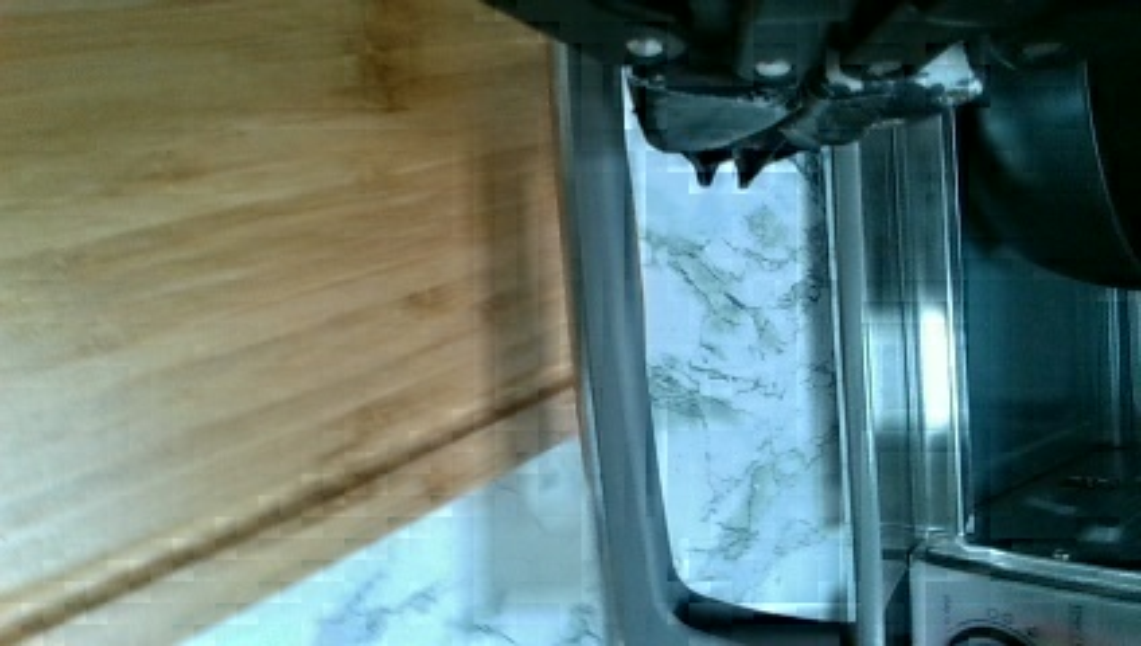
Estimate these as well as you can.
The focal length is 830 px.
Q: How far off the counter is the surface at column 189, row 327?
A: It's 2.1 cm up.
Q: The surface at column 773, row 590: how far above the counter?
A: It's 0.0 cm up.
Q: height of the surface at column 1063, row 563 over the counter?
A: Its height is 8.7 cm.
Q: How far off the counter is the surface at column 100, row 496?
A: Its height is 2.0 cm.
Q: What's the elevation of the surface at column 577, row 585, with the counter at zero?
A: Its height is 0.0 cm.
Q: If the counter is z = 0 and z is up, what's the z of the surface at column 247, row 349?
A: It's 2.1 cm up.
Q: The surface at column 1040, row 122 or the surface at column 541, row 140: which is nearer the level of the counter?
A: It's the surface at column 541, row 140.
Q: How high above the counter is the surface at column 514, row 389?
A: It's 2.0 cm up.
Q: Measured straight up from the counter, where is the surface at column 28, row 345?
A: It's 2.1 cm up.
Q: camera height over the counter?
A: It's 20.6 cm up.
